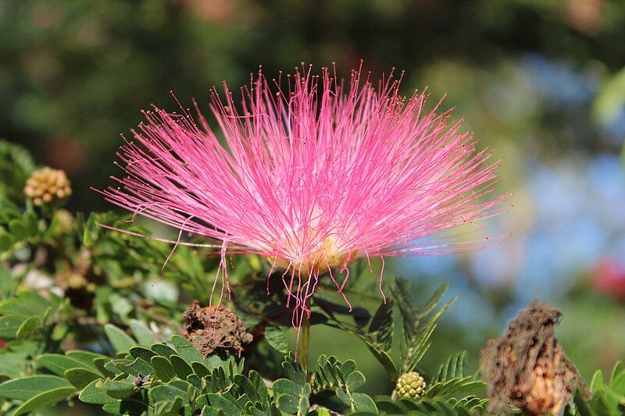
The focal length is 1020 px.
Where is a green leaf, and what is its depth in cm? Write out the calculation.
Pixel: (44, 400)
Edges: (13, 412), (75, 389)
Size in pixels = sqrt((75 - 13)^2 + (412 - 389)^2) = 66 px
Actual size: about 1.1 cm
Distance from the camera = focal length * actual size / size in pixels = 1020 * 1.1 / 66 = 17.0 cm
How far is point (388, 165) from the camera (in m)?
0.173
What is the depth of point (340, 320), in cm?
17.6
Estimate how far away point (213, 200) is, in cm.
17.7
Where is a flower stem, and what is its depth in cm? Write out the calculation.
Pixel: (305, 339)
Edges: (304, 368), (308, 297)
Size in pixels = sqrt((308 - 304)^2 + (368 - 297)^2) = 71 px
Actual size: about 1.1 cm
Distance from the camera = focal length * actual size / size in pixels = 1020 * 1.1 / 71 = 15.8 cm
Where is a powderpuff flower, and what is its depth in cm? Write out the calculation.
Pixel: (310, 176)
Edges: (116, 179), (494, 179)
Size in pixels = 494 - 116 = 378 px
Actual size: about 6.6 cm
Distance from the camera = focal length * actual size / size in pixels = 1020 * 6.6 / 378 = 17.8 cm
